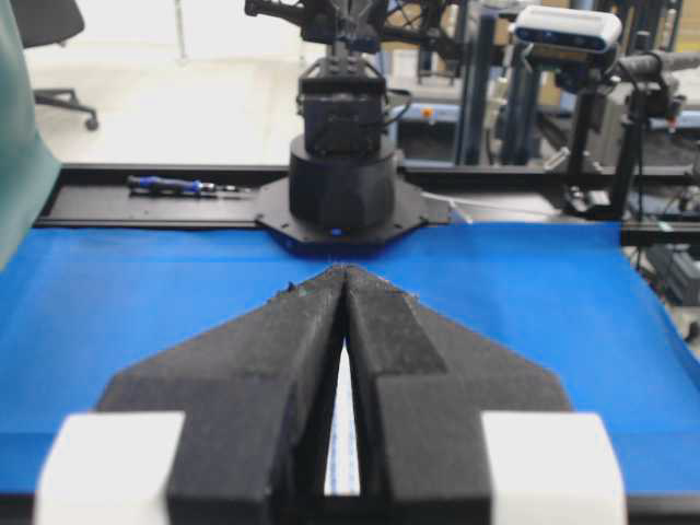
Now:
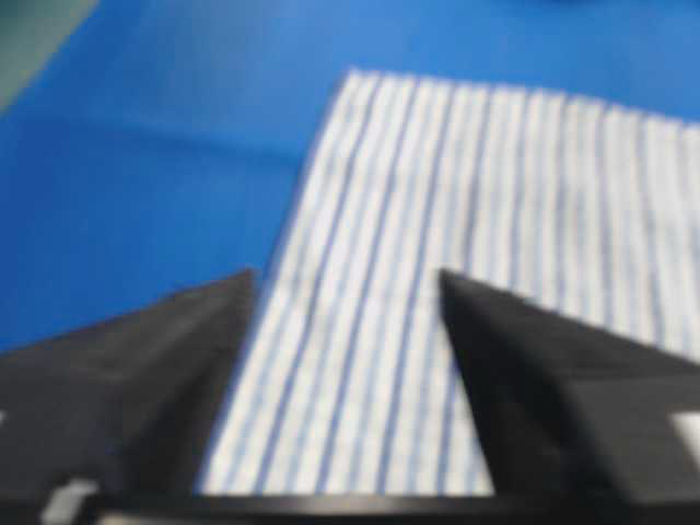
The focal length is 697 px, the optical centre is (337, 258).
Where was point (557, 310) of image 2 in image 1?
moved
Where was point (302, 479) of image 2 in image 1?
out of view
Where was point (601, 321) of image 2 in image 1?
moved
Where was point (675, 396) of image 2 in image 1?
on the gripper
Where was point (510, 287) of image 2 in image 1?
moved
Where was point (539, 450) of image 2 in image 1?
on the gripper
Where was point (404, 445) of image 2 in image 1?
out of view
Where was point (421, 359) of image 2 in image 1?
out of view
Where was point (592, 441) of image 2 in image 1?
on the gripper
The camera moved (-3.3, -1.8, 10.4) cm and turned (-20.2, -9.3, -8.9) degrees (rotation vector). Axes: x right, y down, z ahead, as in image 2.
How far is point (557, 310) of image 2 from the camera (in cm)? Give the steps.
In image 1: it moved, so can't triangulate
Estimated depth ≈ 12.5 cm
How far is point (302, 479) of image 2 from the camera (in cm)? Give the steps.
In image 1: out of view, so can't triangulate
Estimated depth ≈ 31.1 cm
